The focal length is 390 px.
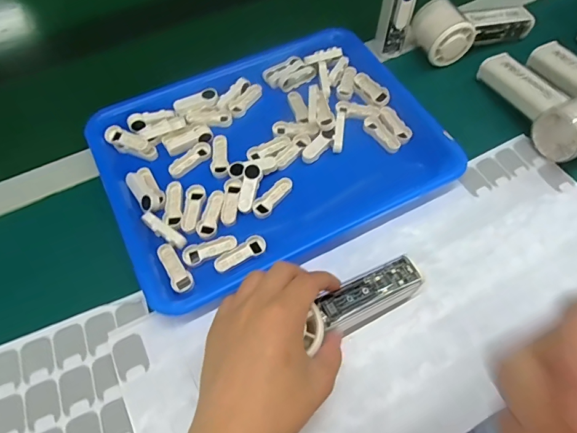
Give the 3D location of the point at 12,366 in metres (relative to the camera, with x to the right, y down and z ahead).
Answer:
(-0.225, 0.123, 0.319)

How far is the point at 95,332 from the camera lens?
33.4cm

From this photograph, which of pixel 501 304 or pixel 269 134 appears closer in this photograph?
pixel 501 304

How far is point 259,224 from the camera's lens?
0.39 meters

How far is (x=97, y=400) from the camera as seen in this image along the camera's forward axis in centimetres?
31.0

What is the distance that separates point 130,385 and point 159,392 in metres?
0.02

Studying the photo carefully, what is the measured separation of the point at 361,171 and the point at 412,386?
215 millimetres

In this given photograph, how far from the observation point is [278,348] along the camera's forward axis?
9.15 inches

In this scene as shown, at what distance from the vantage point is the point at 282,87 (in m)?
0.47

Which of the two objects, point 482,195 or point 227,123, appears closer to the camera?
point 482,195

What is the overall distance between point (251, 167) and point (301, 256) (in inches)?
4.02

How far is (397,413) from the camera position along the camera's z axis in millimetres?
307

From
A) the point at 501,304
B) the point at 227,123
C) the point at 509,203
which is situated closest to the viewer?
the point at 501,304

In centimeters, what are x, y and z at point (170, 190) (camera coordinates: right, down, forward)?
(-12.0, -2.6, 39.6)

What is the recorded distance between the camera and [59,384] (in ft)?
1.03

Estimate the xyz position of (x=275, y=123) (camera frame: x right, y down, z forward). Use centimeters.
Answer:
(-1.4, -10.4, 43.8)

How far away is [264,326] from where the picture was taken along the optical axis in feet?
0.76

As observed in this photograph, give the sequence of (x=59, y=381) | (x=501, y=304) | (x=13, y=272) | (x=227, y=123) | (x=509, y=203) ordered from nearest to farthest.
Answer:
(x=59, y=381) → (x=501, y=304) → (x=509, y=203) → (x=227, y=123) → (x=13, y=272)

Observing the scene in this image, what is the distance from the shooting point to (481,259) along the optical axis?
367mm

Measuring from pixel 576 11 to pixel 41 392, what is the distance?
0.83 m

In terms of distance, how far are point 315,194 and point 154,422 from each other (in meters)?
0.25

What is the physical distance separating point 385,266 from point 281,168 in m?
0.15

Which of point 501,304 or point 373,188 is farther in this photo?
point 373,188
